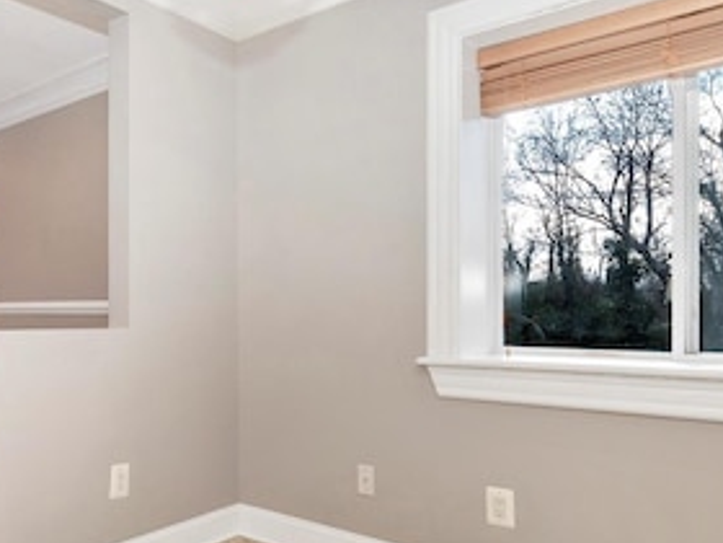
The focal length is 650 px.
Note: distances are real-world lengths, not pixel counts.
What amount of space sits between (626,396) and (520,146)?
99 centimetres

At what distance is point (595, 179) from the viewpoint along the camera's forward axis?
8.37ft

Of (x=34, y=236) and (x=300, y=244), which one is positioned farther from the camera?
(x=34, y=236)

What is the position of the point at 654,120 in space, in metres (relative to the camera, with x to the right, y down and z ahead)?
(0.92, -0.49, 2.47)

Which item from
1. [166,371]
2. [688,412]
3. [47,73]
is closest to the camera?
[688,412]

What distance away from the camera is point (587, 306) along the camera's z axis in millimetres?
2528

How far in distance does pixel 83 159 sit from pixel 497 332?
2448 millimetres

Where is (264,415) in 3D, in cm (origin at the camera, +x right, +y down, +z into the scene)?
(-45, 64, 282)

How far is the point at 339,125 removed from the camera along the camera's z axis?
2.70 m

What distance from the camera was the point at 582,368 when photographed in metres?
2.23

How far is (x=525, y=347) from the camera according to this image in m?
2.62

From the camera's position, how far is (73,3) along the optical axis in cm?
228

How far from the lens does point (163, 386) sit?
2.52 meters

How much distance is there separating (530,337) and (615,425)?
0.49 m

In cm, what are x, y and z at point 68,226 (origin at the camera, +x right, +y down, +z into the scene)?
(-174, -27, 354)

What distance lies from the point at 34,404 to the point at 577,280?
6.47ft

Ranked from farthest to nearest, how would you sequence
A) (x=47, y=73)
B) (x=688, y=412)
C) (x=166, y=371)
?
(x=47, y=73)
(x=166, y=371)
(x=688, y=412)

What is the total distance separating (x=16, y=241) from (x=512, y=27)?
309 cm

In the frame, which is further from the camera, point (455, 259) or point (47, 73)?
point (47, 73)

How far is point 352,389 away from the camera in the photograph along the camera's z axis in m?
2.63

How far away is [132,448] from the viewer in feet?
7.79

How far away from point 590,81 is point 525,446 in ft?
3.98

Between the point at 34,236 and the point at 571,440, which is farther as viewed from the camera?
the point at 34,236
